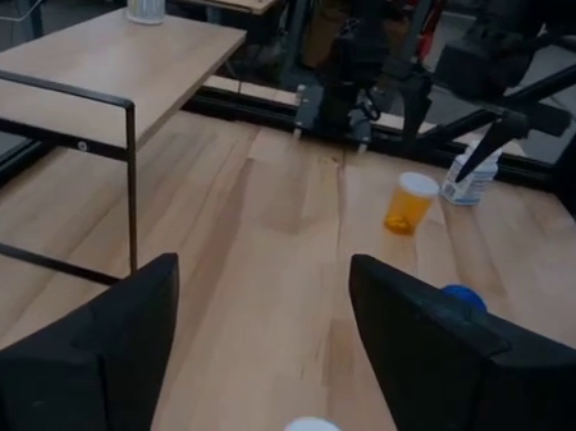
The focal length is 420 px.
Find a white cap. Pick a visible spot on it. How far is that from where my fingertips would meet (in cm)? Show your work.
Where the fingertips would meet: at (272, 276), depth ~ 11.0 cm
White cap: at (417, 183), depth ~ 47.9 cm
Ahead = object depth - fingertip depth = 47.9 - 11.0 = 36.9 cm
Right of the fingertips ~ 20.3 cm
Down from the fingertips ~ -4.3 cm
Total distance = sqrt(ahead**2 + right**2 + down**2) = sqrt(36.9**2 + 20.3**2 + (-4.3)**2) = 42.3 cm
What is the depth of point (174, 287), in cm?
9.6
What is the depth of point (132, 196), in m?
0.319
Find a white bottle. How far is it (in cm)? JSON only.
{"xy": [464, 193], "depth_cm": 56.5}
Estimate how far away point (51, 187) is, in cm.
48.6
